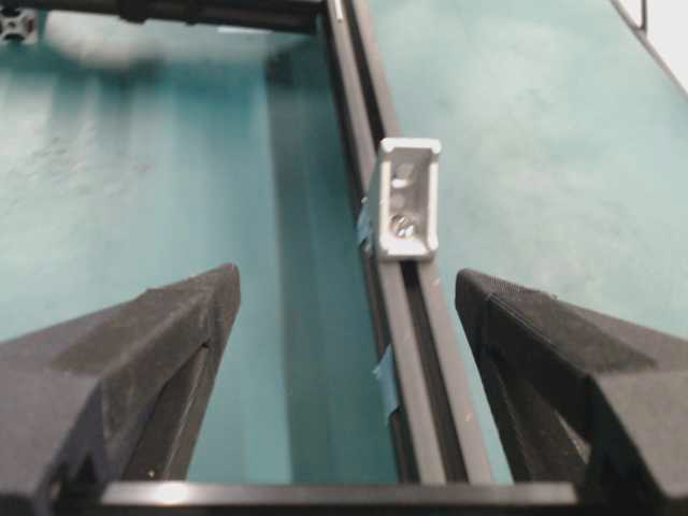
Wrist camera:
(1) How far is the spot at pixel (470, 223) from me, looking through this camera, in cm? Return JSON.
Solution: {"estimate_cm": 29.0}
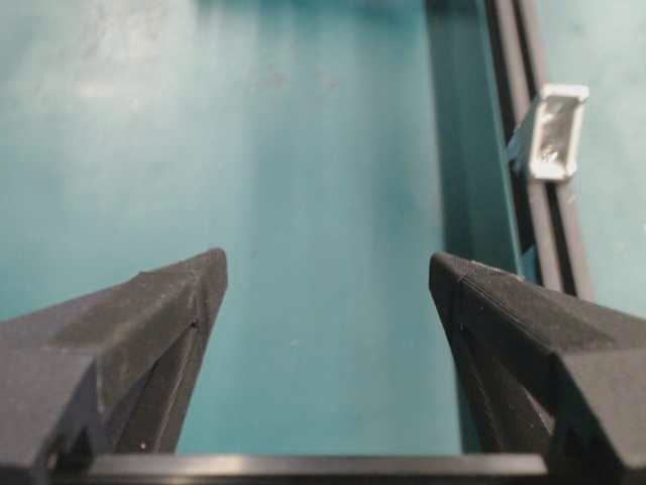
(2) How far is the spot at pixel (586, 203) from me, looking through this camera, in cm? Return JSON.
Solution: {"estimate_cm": 31.1}
